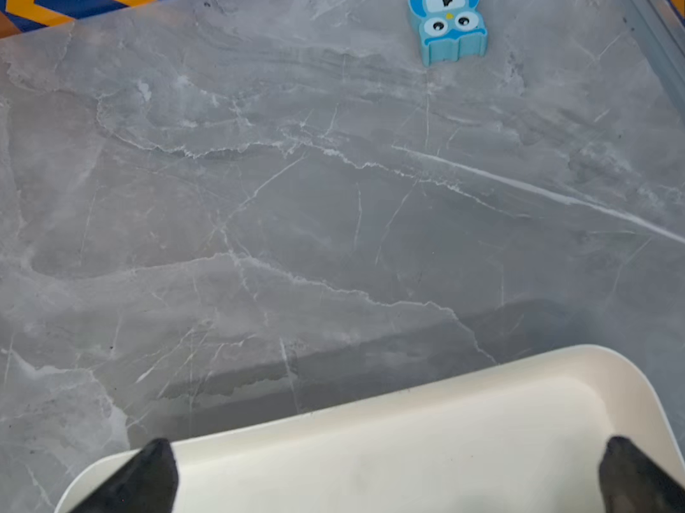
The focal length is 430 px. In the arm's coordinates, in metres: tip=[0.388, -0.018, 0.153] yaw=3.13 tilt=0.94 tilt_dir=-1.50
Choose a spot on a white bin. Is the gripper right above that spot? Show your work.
White bin: at (385, 405)
Where the gripper would land: (419, 454)
Offset right in the picture ≈ -0.015 m
Offset up in the picture ≈ 0.020 m
Picture right, in the arm's axes = (cos(yaw), sin(yaw)) = (cos(3.13), sin(3.13)) = (-1.000, 0.012)
Picture up, in the arm's axes = (-sin(yaw), cos(yaw)) = (-0.012, -1.000)
Move = offset right * picture right + offset up * picture up = -0.015 * (-1.000, 0.012) + 0.020 * (-0.012, -1.000) = (0.015, -0.020) m
New position = tip + move = (0.388, -0.018) + (0.015, -0.020) = (0.403, -0.038) m
Length of the move = sqrt(0.015^2 + (-0.020)^2) = 0.025 m
Lined up (within 0.02 m)? 0.025 >= 0.02, so no
